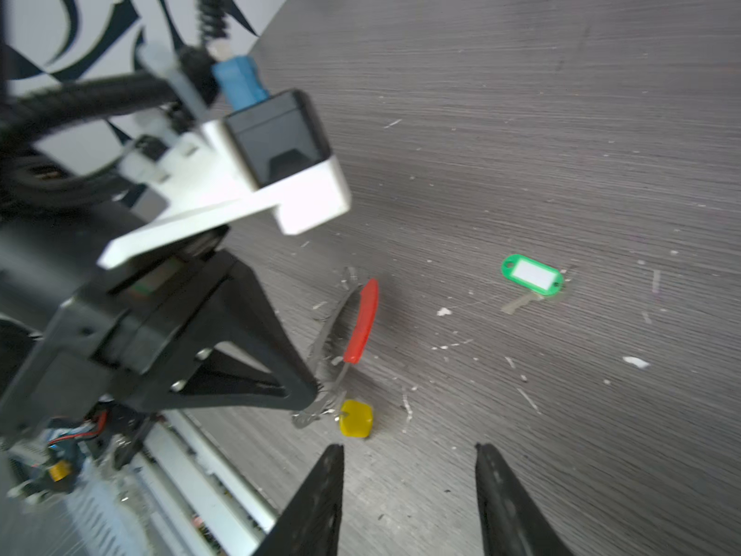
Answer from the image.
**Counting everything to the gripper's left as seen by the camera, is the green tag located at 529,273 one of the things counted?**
no

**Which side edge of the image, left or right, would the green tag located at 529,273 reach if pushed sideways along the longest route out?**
left

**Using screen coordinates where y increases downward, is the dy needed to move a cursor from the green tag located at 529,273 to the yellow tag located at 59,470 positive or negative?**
positive

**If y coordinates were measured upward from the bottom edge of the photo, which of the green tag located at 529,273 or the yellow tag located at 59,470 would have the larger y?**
the green tag

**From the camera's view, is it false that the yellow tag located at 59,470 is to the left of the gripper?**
no

